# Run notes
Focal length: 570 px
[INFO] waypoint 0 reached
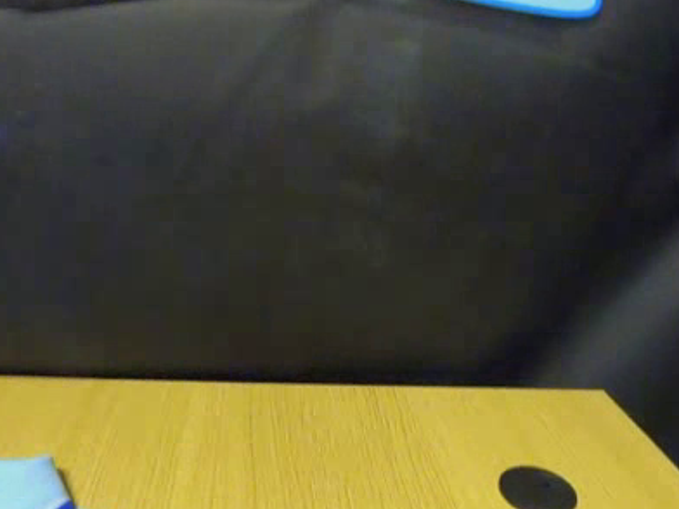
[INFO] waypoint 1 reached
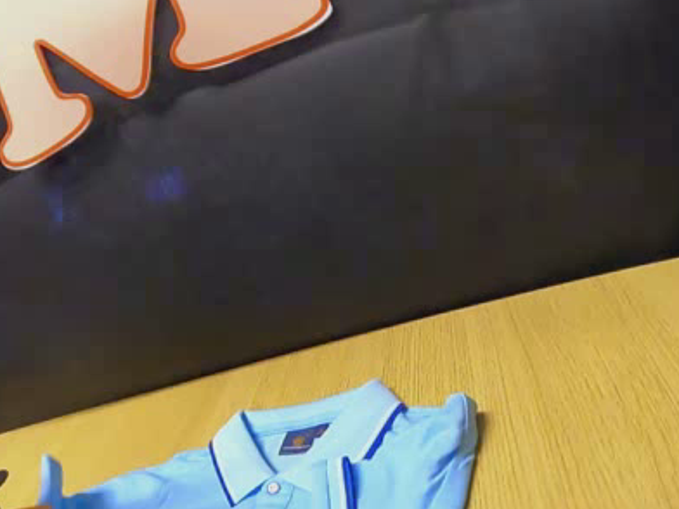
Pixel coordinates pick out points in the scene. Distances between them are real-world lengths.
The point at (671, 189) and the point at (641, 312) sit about 16.6 cm from each other.
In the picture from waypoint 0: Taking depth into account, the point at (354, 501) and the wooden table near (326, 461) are 4.0 cm apart.
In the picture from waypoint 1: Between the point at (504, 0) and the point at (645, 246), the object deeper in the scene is the point at (645, 246).
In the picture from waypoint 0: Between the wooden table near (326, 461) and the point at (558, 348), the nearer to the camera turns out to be the wooden table near (326, 461).
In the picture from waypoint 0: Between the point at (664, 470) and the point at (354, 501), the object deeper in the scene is the point at (664, 470).
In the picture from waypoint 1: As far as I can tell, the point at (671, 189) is 48.7 cm from the camera.
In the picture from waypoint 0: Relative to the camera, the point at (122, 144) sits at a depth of 33.9 cm.
